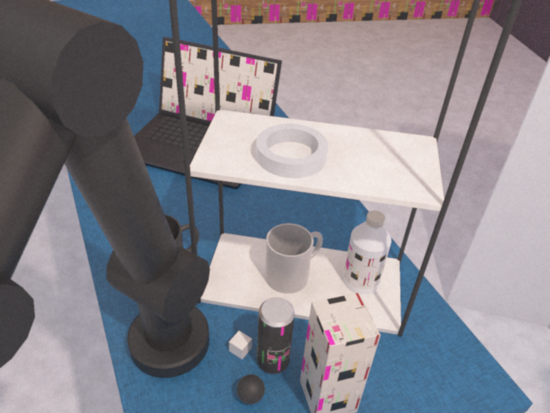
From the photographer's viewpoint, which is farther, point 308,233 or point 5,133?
point 308,233

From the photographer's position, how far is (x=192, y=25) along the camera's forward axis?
1.84 meters

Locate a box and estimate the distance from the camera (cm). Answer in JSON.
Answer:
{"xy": [337, 354], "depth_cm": 64.0}

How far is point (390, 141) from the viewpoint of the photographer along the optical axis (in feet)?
2.61

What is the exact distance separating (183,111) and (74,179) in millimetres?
178

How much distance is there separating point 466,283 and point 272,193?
93.1cm

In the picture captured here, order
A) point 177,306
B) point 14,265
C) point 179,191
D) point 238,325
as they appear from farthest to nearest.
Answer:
point 179,191, point 238,325, point 177,306, point 14,265

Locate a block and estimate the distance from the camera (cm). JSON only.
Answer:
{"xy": [240, 345], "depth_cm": 81.8}

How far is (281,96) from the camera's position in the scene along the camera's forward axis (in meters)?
2.90

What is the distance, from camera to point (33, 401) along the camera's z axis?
148.3cm

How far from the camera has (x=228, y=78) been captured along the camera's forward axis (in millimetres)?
1269

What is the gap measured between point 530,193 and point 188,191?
1114mm

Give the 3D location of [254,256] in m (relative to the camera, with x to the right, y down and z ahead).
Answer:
(-0.041, 0.097, 0.988)

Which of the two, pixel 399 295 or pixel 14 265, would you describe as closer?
pixel 14 265

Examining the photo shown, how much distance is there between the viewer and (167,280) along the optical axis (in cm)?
66.9

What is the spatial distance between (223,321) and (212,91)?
644mm

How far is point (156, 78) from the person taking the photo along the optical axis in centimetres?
152.8

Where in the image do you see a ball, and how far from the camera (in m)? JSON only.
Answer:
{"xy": [250, 389], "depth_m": 0.747}

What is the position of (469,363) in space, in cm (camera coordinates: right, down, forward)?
(32.2, 26.0, 84.1)

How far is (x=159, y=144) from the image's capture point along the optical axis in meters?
1.25

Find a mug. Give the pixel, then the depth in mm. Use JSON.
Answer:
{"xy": [289, 267], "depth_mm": 876}
